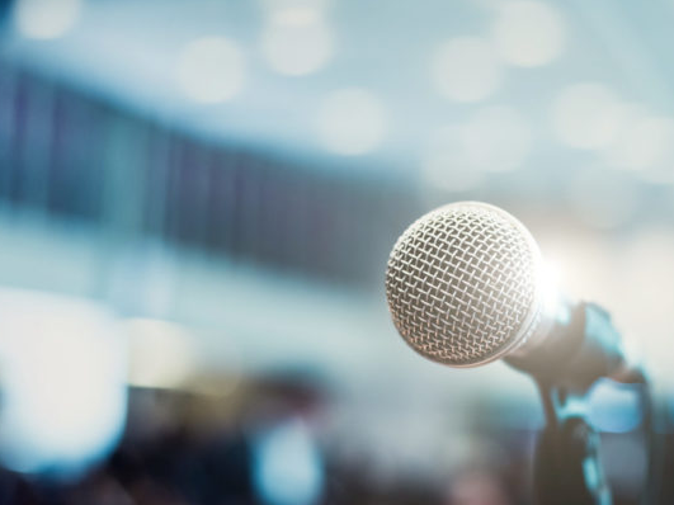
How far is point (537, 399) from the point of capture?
1081 mm

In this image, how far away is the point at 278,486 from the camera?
5.08 meters

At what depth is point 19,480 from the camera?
6.91 m

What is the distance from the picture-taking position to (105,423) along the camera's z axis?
11478 millimetres

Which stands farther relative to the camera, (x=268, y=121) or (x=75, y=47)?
(x=268, y=121)

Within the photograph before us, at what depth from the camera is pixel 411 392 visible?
16172 millimetres

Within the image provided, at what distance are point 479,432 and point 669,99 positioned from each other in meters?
7.04

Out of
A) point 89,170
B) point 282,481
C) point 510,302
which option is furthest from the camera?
point 89,170

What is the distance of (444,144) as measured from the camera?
449 inches

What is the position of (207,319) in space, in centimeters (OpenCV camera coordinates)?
(-150, 77, 1204)

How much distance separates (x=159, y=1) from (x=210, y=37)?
0.78 metres

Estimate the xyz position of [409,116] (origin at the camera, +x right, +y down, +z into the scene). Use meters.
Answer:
(0.74, -1.40, 10.53)

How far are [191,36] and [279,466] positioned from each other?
4429 mm

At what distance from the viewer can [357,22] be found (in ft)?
26.1

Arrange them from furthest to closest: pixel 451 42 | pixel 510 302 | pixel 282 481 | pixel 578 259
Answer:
pixel 578 259 → pixel 451 42 → pixel 282 481 → pixel 510 302

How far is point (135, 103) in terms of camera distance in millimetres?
10627

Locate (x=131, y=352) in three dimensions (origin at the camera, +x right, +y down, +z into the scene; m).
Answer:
(-2.25, 1.09, 11.37)

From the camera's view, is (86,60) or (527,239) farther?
(86,60)

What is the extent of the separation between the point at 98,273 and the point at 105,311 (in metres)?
0.45

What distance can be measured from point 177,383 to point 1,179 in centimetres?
412

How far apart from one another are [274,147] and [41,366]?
148 inches

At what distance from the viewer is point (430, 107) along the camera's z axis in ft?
33.2

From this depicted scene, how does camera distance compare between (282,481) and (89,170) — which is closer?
(282,481)
